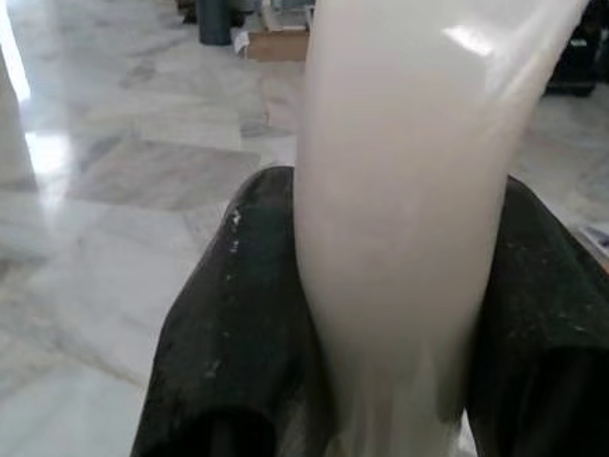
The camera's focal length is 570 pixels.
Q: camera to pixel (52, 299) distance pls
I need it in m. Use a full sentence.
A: The estimated depth of pixel (52, 299) from the camera is 1.076 m.
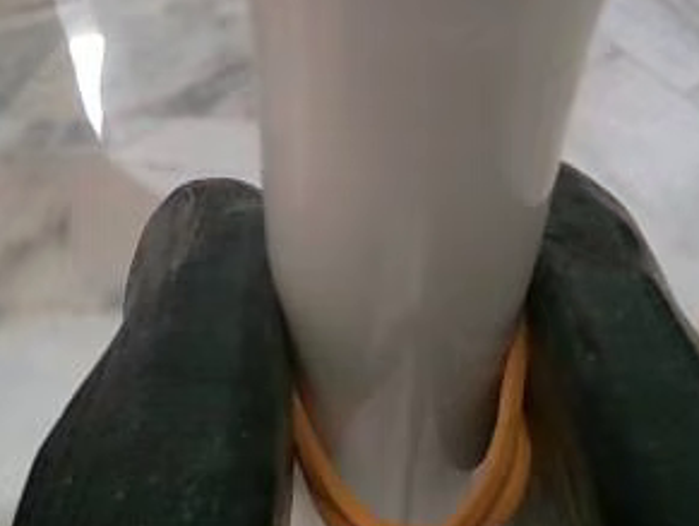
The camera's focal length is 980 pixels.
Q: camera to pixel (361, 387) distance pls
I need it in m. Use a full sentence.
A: The estimated depth of pixel (361, 387) from the camera is 0.075 m.
